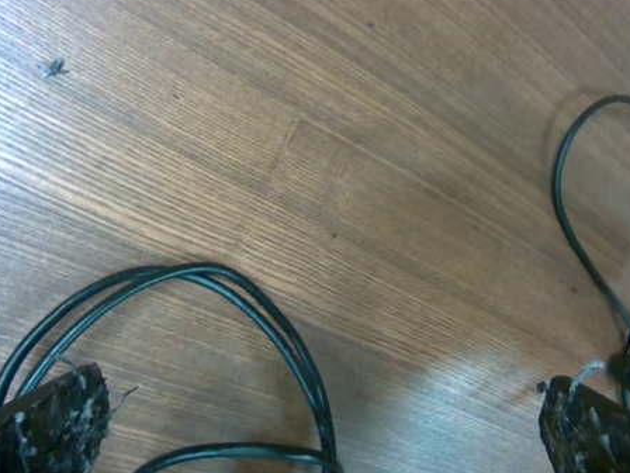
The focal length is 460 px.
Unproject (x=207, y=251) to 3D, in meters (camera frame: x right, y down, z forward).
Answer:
(-0.056, 0.008, 0.240)

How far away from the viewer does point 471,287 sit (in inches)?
12.09

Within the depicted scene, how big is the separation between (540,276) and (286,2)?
256mm

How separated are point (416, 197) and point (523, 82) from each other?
0.128 meters

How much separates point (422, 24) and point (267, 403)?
25.1 centimetres

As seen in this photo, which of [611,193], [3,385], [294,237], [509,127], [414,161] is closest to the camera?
[3,385]

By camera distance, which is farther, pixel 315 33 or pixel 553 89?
pixel 553 89

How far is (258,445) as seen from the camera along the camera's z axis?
0.808ft

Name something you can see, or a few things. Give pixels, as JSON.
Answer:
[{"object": "doubled strand", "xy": [262, 324]}]

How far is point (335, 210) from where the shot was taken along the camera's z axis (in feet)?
0.879

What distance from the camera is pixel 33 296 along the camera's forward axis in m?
0.211

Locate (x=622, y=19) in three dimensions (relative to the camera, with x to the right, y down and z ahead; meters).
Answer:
(0.255, -0.180, 0.364)

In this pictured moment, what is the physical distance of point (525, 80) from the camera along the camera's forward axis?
1.064 feet

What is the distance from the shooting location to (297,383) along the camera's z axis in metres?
0.260

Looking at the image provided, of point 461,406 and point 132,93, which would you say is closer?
point 132,93

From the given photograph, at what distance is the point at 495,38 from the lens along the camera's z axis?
0.314 meters

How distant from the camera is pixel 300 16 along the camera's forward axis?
259 millimetres

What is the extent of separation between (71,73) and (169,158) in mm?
57
